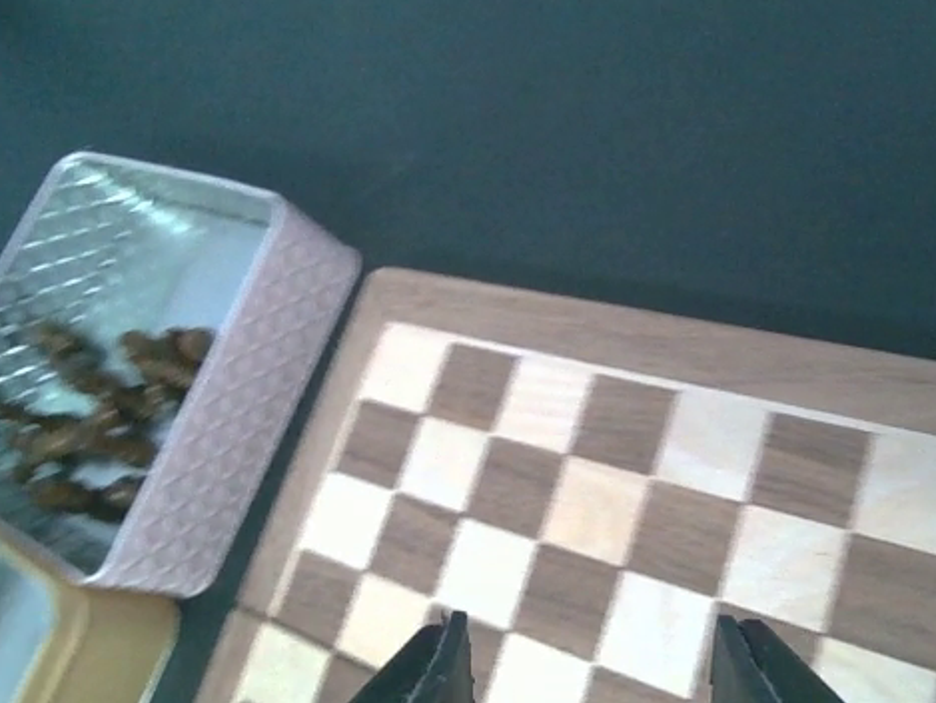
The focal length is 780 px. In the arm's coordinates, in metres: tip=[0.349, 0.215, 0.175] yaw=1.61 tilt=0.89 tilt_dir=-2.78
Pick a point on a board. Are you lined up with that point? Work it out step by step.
Board: at (797, 478)
Going straight down, the gripper lands at: (785, 682)
Gap right in the image ≈ 0.012 m
Gap up in the image ≈ 0.057 m
Image right, in the arm's axes = (cos(yaw), sin(yaw)) = (cos(1.61), sin(1.61)) = (-0.039, 0.999)
Image up, in the arm's axes = (-sin(yaw), cos(yaw)) = (-0.999, -0.039)
Move = gap right · image right + gap up · image up = 0.012 · (-0.039, 0.999) + 0.057 · (-0.999, -0.039) = (-0.057, 0.010) m
Goal = tip + move = (0.349, 0.215) + (-0.057, 0.010) = (0.292, 0.225) m
Length of the move = √((-0.057)² + 0.010²) = 0.058 m
Lined up (within 0.02 m)? 0.058 ≥ 0.02, so no
